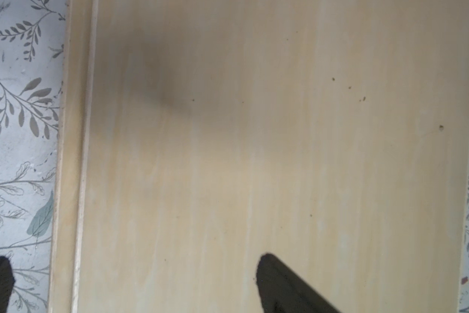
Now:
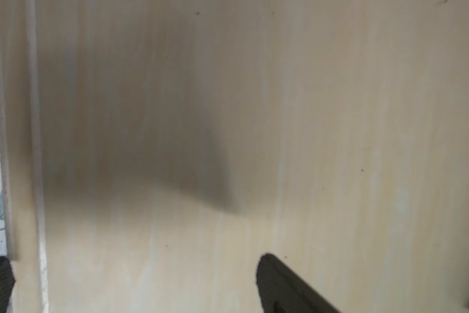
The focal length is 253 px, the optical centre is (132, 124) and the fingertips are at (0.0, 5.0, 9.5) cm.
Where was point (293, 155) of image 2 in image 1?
[259, 201]
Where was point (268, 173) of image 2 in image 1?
[241, 214]
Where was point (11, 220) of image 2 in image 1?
[56, 231]
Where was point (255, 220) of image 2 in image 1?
[231, 246]
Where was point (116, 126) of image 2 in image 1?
[134, 170]
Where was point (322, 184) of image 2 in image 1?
[282, 225]
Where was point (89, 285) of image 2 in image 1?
[108, 285]
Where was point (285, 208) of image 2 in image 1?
[253, 240]
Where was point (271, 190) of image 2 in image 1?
[242, 225]
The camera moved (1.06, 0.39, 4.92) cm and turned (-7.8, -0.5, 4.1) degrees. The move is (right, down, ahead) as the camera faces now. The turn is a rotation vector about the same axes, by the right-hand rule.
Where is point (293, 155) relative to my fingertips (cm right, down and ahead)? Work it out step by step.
Match in image 1: (259, 201)
Lens distortion: small
Corrected for the turn = (259, 201) rotated by (7.8, 0.5, -4.1) degrees = (262, 156)
Shift in x = 262 - 293 = -31 px
Pixels from centre = 262 - 132 = 130 px
Depth = (focal length · move right - pixels from centre · move ahead) / shift = (253 · 1.06 - 130 · 4.92) / (-31) = (268.18 - 639.6) / (-31) = -371.42 / (-31) = 12.0 cm
Right of the camera = (x - centre x) · depth / focal length = (293 - 132) · 12.0 / 253 = 7.6 cm
Down from the camera = (y - centre y) · depth / focal length = (155 - 124) · 12.0 / 253 = 1.5 cm
From the fingertips = (right, down, depth) - fingertips = (7.6, 1.5, 12.0) - (0.0, 5.0, 9.5) = (7.6, -3.5, 2.5) cm
Would the fingertips close on that exact spot? no
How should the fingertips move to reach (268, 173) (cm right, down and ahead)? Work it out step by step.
Match in image 1: (241, 214)
Lens distortion: small
Corrected for the turn = (241, 214) rotated by (7.8, 0.5, -4.1) degrees = (244, 169)
Shift in x = 244 - 268 = -24 px
Pixels from centre = 244 - 132 = 112 px
Depth = (focal length · move right - pixels from centre · move ahead) / shift = (253 · 1.06 - 112 · 4.92) / (-24) = (268.18 - 551.04) / (-24) = -282.86 / (-24) = 11.8 cm
Right of the camera = (x - centre x) · depth / focal length = (268 - 132) · 11.8 / 253 = 6.3 cm
Down from the camera = (y - centre y) · depth / focal length = (173 - 124) · 11.8 / 253 = 2.3 cm
From the fingertips = (right, down, depth) - fingertips = (6.3, 2.3, 11.8) - (0.0, 5.0, 9.5) = (6.3, -2.7, 2.3) cm
Would the fingertips close on that exact spot? no
